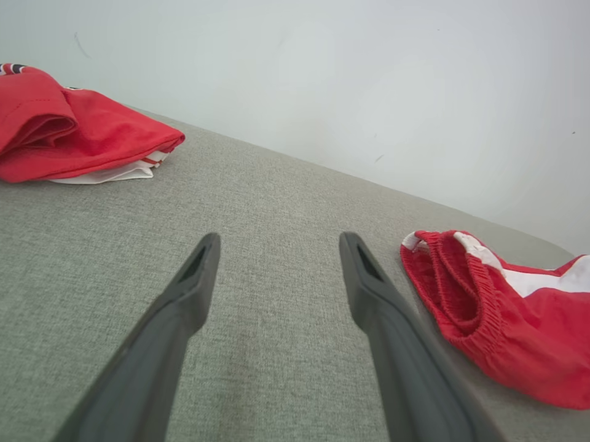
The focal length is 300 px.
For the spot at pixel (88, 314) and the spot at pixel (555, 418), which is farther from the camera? Farther: the spot at pixel (555, 418)
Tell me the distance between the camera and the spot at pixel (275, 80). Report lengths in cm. The spot at pixel (275, 80) sits about 51.5 centimeters away.
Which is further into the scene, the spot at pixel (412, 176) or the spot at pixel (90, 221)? It would be the spot at pixel (412, 176).
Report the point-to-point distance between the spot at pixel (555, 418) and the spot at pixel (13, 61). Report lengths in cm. I get 79.4 centimeters.
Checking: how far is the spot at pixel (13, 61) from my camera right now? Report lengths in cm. The camera is 43.8 centimeters from the spot at pixel (13, 61).
